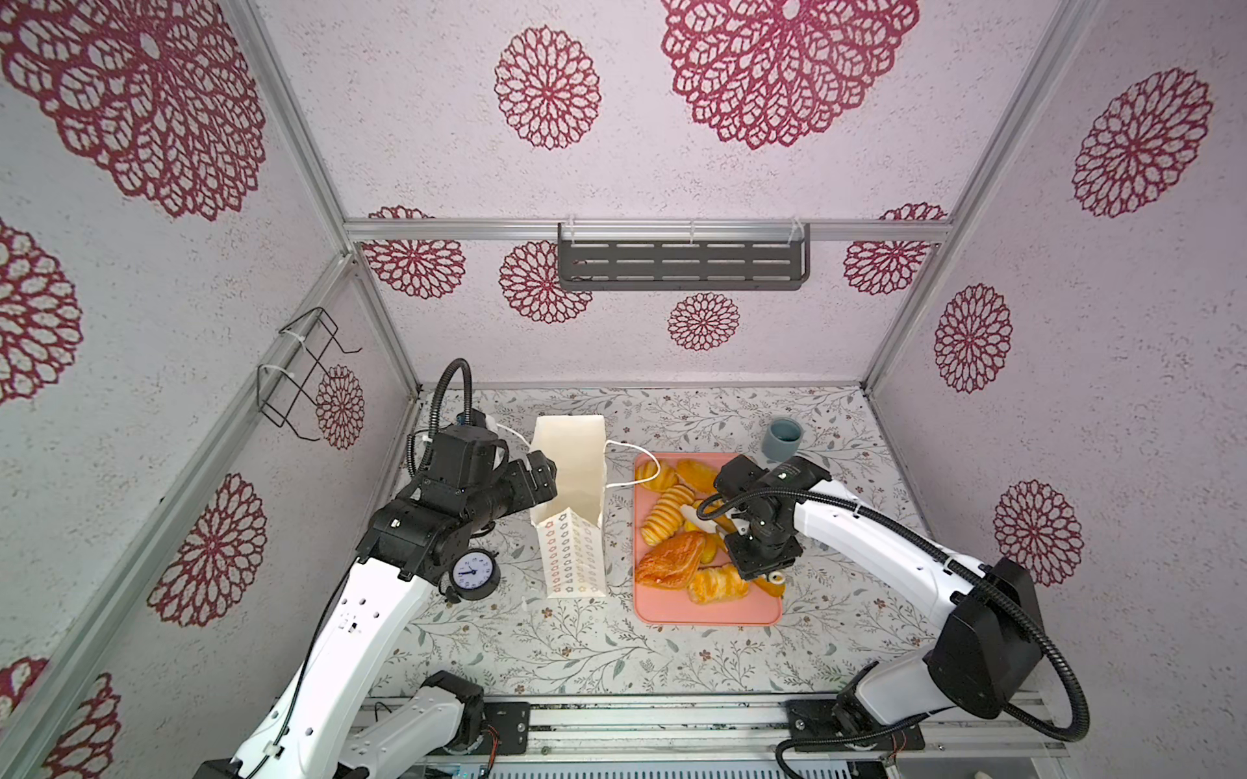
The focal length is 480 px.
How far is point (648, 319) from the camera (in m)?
1.15
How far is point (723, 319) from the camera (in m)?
1.15
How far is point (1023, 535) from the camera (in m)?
0.82
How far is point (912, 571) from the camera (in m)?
0.47
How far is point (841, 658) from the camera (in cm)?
82.4
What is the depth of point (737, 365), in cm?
125.1
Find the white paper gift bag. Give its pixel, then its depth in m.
(569, 520), 0.724 m
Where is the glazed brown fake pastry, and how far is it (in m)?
(672, 563), 0.856 m
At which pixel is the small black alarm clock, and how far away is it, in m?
(474, 574), 0.893 m
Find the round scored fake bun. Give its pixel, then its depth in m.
(662, 476), 1.014 m
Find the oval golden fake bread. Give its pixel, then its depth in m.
(688, 469), 1.021 m
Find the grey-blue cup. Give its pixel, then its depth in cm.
(780, 443), 104.8 cm
